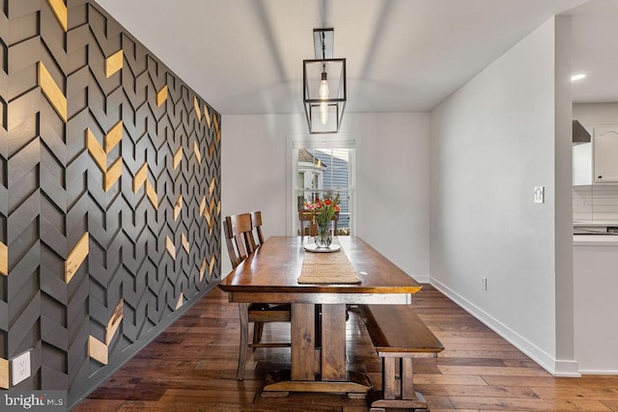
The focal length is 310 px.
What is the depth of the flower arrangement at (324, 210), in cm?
234.6
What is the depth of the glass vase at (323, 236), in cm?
243.2
